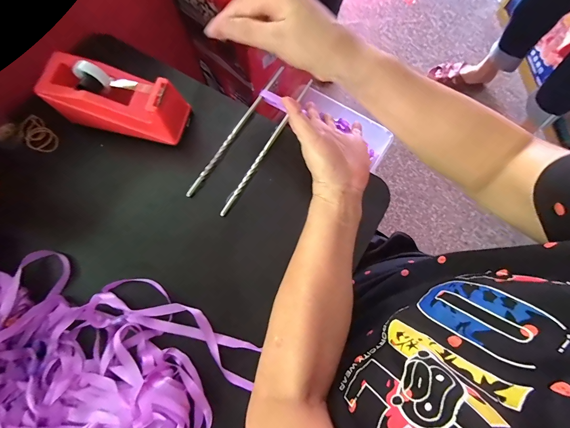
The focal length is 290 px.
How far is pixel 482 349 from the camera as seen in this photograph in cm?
20.7

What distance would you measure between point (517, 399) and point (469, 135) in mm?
224

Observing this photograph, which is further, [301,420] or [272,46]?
[272,46]

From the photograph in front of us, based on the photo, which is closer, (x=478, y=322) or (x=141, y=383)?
(x=478, y=322)

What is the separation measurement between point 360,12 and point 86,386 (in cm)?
178.6

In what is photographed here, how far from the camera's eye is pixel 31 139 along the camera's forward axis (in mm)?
392

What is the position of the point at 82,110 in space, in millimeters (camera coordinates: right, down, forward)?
(-242, -123, 349)

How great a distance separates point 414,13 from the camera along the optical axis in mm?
1476

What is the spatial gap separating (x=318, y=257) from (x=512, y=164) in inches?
8.08

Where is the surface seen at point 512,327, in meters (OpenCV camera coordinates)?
(0.158, 0.079, 0.203)

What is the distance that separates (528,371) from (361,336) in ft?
0.511

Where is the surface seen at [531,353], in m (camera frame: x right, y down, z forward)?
(0.155, 0.088, 0.184)

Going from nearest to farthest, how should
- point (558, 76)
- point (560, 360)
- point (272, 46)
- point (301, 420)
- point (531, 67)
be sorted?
point (560, 360) → point (301, 420) → point (272, 46) → point (558, 76) → point (531, 67)

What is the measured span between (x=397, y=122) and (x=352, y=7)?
5.039ft

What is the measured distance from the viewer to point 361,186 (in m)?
0.323

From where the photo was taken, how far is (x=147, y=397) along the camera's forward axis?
0.894 ft

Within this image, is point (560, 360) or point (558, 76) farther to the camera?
point (558, 76)

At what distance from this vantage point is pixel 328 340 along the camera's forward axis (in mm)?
274

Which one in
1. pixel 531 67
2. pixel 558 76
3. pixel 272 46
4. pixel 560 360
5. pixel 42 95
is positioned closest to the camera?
pixel 560 360

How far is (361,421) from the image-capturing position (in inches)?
8.35

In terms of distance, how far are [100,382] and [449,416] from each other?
305 mm

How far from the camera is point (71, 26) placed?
1.922 feet

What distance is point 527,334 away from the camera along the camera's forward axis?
193 mm
